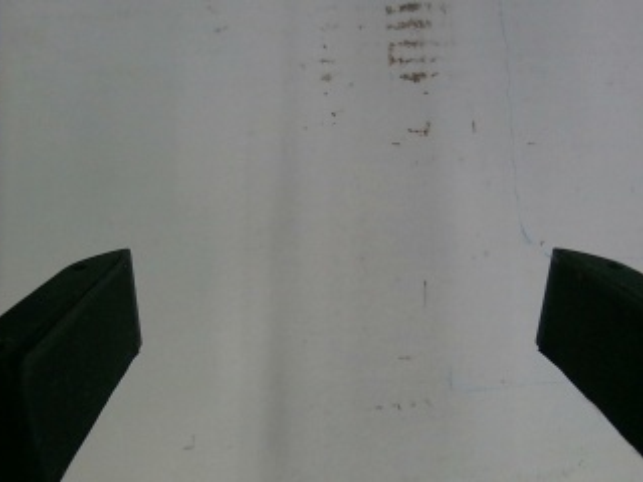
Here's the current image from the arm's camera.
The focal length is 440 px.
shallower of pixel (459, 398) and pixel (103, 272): pixel (103, 272)
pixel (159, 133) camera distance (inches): 9.5
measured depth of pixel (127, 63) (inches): 9.5
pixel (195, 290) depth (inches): 9.4
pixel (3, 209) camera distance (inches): 8.9
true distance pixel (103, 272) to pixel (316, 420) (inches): 7.6
